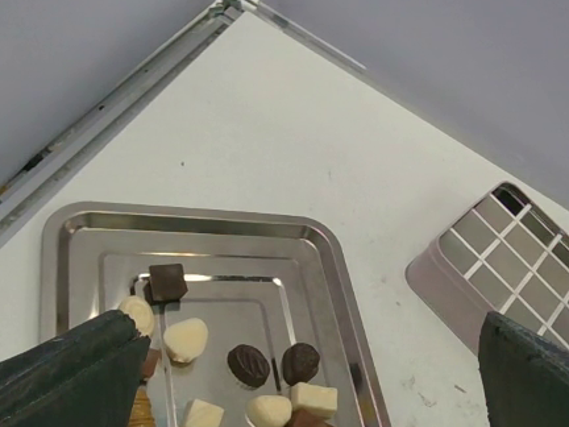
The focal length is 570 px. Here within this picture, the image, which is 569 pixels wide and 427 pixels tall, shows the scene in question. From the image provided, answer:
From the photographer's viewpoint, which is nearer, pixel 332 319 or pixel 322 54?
pixel 332 319

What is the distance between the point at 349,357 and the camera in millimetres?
482

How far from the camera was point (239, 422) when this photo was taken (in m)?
0.418

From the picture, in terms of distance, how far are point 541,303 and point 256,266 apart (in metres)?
0.284

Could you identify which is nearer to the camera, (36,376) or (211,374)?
(36,376)

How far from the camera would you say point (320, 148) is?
641mm

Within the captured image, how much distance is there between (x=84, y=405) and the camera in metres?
0.116

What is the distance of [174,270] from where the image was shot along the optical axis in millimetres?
456

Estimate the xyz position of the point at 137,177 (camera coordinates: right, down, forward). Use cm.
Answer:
(-13.2, -3.2, 52.8)

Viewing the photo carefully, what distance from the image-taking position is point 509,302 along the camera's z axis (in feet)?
1.715

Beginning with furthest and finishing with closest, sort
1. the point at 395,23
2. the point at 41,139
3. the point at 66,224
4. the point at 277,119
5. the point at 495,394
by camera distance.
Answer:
the point at 395,23 → the point at 277,119 → the point at 41,139 → the point at 66,224 → the point at 495,394

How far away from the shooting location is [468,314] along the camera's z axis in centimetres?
52.4

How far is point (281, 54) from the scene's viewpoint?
723 mm

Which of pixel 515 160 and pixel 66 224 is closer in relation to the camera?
pixel 66 224

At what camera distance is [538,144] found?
0.749 metres

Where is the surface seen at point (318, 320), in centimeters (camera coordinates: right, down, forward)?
(3.0, 9.5, 49.7)

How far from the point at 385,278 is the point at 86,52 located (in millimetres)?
347

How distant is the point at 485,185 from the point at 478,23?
0.195 m

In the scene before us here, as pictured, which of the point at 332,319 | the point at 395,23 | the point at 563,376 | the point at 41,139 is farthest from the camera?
the point at 395,23

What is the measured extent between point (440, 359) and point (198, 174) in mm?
288

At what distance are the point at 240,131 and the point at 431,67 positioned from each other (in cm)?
29.1

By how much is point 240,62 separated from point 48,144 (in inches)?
9.34

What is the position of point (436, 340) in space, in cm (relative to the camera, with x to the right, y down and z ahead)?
(14.6, 12.2, 53.0)
